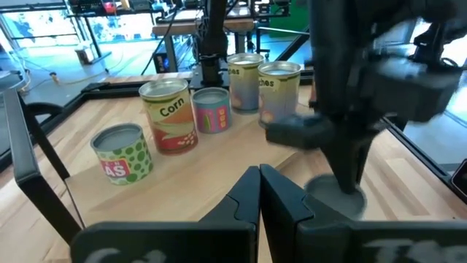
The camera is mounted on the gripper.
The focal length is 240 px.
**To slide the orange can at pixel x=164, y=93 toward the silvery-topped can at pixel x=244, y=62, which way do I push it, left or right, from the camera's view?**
right

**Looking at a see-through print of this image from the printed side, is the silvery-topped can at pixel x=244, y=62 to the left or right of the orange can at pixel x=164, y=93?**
right

